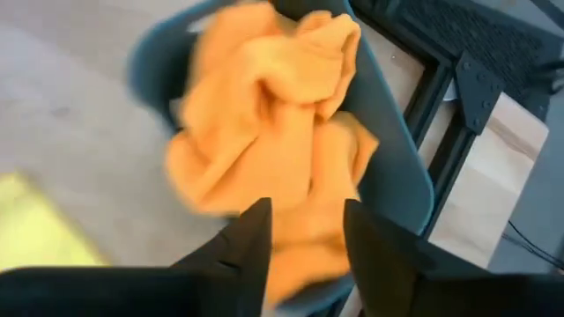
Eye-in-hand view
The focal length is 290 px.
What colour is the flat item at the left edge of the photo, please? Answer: Bright yellow
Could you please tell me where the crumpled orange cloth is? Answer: The crumpled orange cloth is in a dark bin.
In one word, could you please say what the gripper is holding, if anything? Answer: Nothing
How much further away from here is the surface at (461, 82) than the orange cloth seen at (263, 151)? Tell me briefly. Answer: 3.7 inches more distance.
